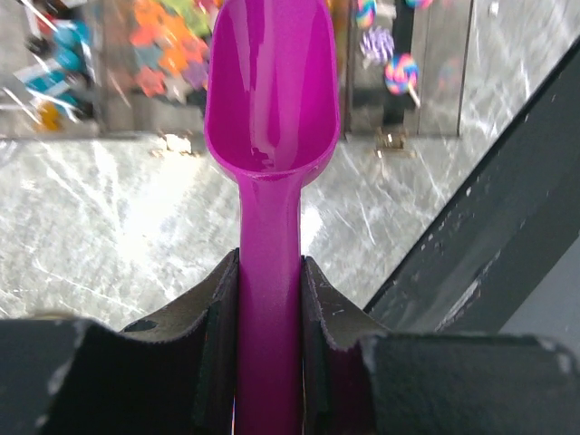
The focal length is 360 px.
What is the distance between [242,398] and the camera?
0.12m

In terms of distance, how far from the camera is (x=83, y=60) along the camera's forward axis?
0.27m

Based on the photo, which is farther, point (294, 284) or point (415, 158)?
point (415, 158)

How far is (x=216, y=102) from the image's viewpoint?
0.497ft

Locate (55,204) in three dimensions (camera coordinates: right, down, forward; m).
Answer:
(-0.194, -0.013, 0.293)

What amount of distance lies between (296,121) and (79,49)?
0.691ft

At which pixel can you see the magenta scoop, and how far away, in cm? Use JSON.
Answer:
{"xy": [272, 101], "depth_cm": 17.0}

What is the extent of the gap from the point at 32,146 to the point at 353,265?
287 mm

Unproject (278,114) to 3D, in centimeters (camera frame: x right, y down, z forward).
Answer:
(-0.5, -5.0, 17.0)

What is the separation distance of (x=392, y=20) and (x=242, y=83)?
0.590 ft

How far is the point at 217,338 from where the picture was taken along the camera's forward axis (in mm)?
83

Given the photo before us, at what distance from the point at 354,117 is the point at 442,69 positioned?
8.3 cm

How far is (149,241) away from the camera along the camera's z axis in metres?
0.30

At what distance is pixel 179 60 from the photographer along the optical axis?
270 millimetres

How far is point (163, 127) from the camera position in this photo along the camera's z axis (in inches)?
11.26

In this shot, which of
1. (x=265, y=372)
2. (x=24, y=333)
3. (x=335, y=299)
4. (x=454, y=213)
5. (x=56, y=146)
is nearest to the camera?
(x=24, y=333)

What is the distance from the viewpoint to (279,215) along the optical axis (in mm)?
127

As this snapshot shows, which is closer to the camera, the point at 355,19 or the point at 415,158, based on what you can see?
the point at 355,19
